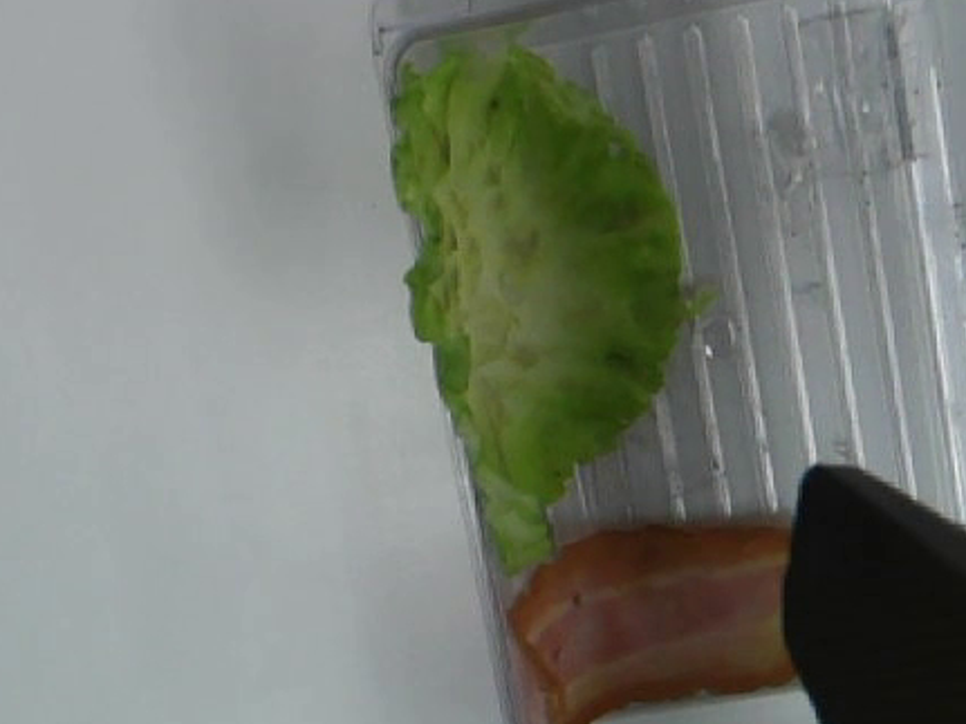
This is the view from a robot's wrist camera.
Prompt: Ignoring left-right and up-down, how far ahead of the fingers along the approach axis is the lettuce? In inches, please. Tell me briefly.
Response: Estimated 5.5 inches.

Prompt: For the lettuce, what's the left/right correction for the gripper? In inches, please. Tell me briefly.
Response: Should be 1.7 inches right.

